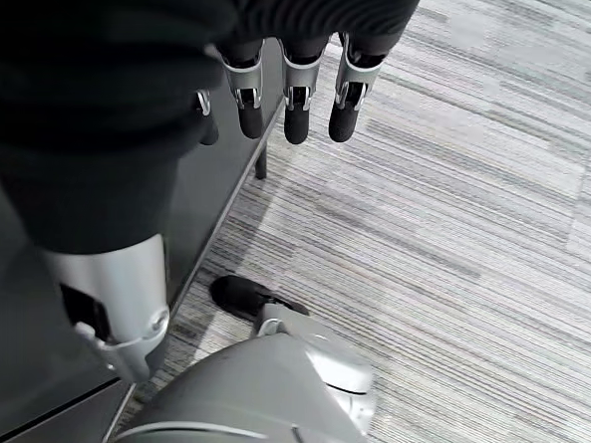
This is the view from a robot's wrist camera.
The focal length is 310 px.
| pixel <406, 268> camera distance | 58.4 cm |
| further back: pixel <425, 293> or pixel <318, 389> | pixel <425, 293> |
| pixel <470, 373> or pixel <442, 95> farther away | pixel <442, 95> |
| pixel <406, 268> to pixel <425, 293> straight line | 5.3 cm |
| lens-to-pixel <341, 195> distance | 62.8 cm |
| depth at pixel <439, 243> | 60.0 cm |
